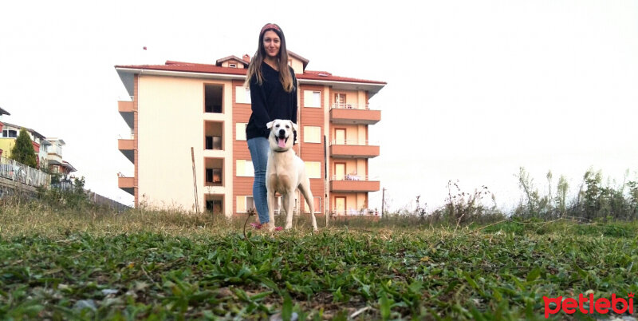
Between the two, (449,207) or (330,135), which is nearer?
(449,207)

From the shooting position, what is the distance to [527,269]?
9.77ft

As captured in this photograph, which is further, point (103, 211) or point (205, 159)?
point (205, 159)

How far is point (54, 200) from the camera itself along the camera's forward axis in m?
10.3

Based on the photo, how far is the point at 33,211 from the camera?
26.1 ft

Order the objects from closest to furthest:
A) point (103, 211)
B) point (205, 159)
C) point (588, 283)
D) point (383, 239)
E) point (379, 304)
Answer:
point (379, 304) < point (588, 283) < point (383, 239) < point (103, 211) < point (205, 159)

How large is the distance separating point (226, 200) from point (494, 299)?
3304 centimetres

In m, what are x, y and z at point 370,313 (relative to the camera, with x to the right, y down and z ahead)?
(0.21, 0.63, 2.04)

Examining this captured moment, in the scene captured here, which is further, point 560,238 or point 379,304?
point 560,238

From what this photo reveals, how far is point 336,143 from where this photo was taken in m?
38.1

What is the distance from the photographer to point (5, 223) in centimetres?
588

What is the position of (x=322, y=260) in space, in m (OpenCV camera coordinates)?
(0.02, 0.59, 2.95)

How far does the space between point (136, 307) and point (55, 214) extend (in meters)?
6.81

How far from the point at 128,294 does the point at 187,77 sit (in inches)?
1350

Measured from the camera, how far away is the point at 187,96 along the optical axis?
34.8 m

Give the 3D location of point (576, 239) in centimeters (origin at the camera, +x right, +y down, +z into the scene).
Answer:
(251, 78, 484)

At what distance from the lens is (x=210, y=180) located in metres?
36.7

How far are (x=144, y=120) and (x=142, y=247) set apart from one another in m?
33.0

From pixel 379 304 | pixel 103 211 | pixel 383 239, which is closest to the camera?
pixel 379 304

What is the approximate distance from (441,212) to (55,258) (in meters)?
9.59

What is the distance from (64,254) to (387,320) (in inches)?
75.3

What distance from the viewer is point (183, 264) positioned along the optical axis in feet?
8.70

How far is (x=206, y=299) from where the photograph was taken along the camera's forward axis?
2002 mm
